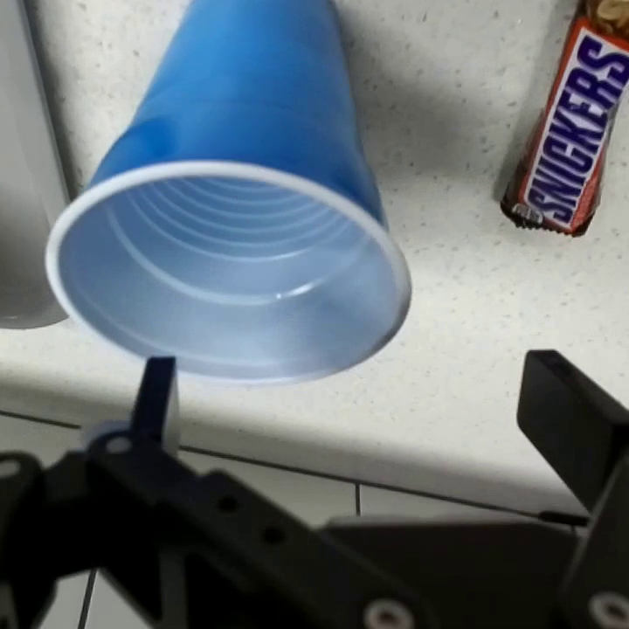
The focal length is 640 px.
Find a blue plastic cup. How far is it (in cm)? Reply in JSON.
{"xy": [225, 263], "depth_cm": 21.9}
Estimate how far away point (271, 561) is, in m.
0.08
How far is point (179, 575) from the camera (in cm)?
9.4
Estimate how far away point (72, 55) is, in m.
0.24
